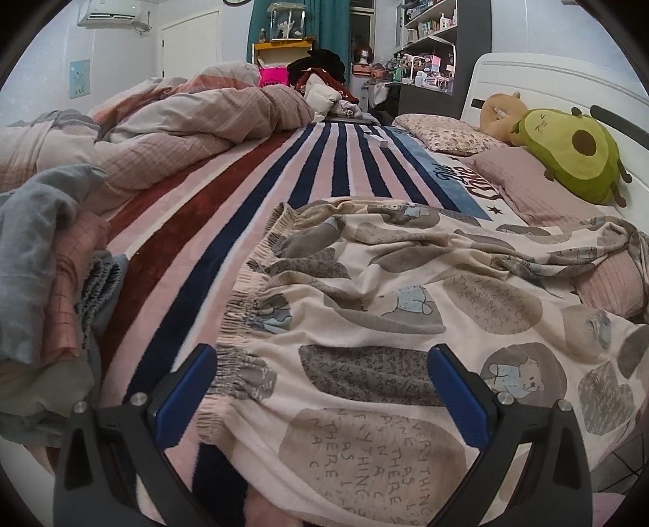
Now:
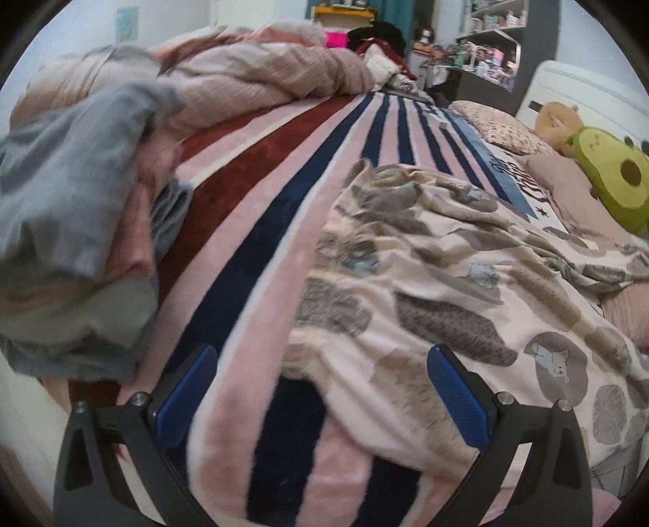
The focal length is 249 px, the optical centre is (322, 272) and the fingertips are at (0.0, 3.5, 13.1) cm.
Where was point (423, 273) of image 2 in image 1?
[339, 319]
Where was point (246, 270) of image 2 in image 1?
[171, 340]
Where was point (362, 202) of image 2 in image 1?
[278, 251]
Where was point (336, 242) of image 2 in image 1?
[245, 301]
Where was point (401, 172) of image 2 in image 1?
[327, 207]
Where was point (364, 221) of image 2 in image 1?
[276, 273]
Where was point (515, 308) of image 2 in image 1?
[461, 330]
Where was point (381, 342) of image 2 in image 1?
[288, 404]
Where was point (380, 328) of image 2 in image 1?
[287, 390]
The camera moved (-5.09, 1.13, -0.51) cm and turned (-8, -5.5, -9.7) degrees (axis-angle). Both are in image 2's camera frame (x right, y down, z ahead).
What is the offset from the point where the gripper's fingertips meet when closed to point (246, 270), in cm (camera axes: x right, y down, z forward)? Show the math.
In image 1: (171, 340)
Lens distortion: too large to triangulate
Depth: about 18.6 cm
Right of the camera = (x - centre x) * depth / focal length = (246 - 322) * 18.6 / 249 = -5.7 cm
Down from the camera = (y - centre y) * depth / focal length = (270 - 272) * 18.6 / 249 = -0.1 cm
From the fingertips = (right, down, depth) - fingertips = (-5.7, -0.1, 18.6) - (0.0, 3.5, 13.1) = (-5.7, -3.6, 5.5) cm
Would closing now pinch that exact spot? no
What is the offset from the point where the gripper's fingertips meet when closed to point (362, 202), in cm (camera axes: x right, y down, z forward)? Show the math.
In image 1: (278, 251)
Lens distortion: small
Without the rotation = (278, 251) rotated by (8, 5.5, 9.7) degrees = (309, 211)
Disparity in x = 309 - 362 = -53 px
Pixels from centre = 309 - 322 = -13 px
Depth = (focal length * move right - pixels from centre * move ahead) / disparity = (249 * (-5.09) - (-13) * (-0.51)) / (-53) = (-1267.41 - 6.63) / (-53) = -1274.04 / (-53) = 24.0 cm
Right of the camera: about 4.0 cm
Down from the camera: about -6.9 cm
From the fingertips = (right, down, depth) - fingertips = (4.0, -6.9, 24.0) - (0.0, 3.5, 13.1) = (4.0, -10.4, 10.9) cm
Would closing now pinch that exact spot? no
